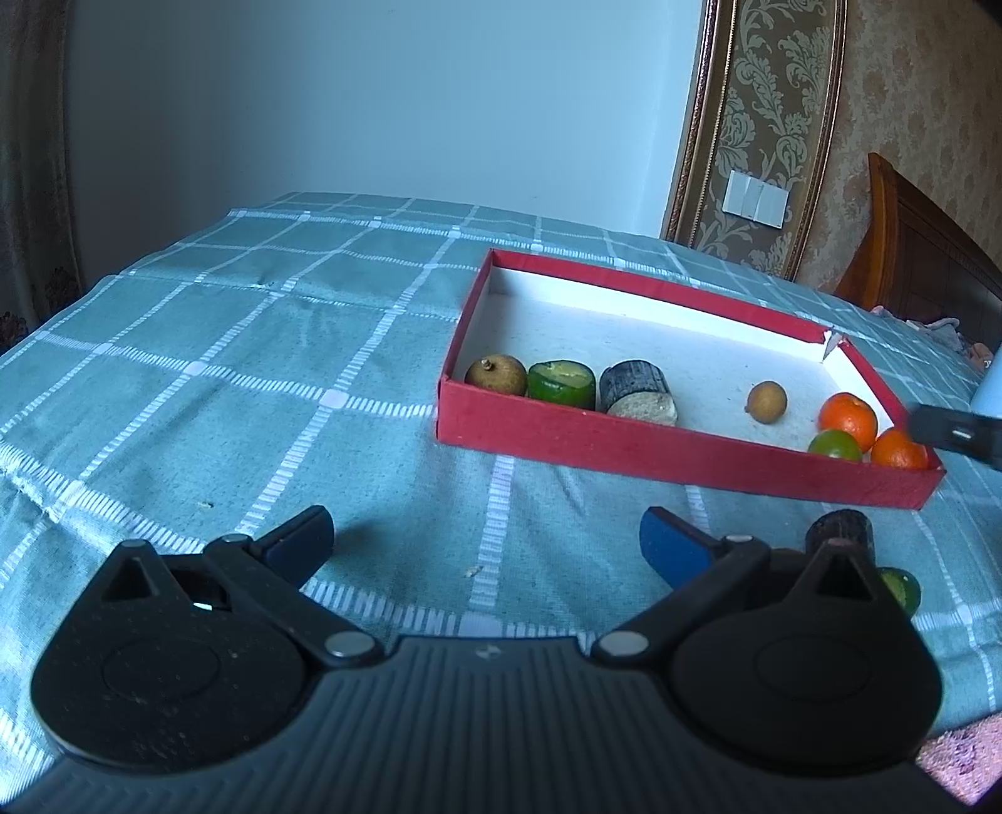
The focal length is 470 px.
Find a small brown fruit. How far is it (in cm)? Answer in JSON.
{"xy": [499, 371], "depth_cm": 21.1}
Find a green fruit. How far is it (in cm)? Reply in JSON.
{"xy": [833, 442], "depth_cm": 19.6}
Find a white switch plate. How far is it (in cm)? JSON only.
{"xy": [753, 199], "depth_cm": 77.3}
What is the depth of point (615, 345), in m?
0.302
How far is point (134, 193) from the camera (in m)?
0.649
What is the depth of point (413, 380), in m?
0.244
